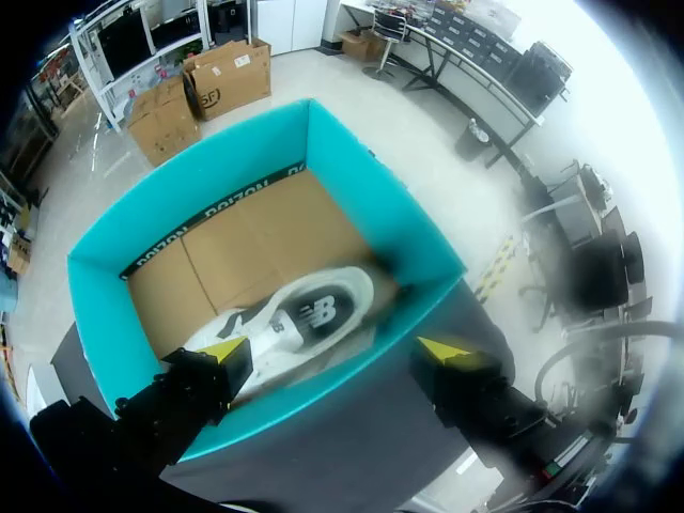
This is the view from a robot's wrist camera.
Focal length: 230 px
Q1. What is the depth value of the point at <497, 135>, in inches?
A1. 67.6 inches

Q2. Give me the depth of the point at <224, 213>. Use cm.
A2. 33.7 centimetres

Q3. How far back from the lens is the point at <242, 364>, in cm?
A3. 9.1 centimetres

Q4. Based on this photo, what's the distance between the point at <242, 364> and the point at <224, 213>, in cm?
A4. 30.8 centimetres

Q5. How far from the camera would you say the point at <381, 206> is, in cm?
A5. 27.0 centimetres

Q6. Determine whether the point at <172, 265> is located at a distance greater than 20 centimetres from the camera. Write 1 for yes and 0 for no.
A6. 1

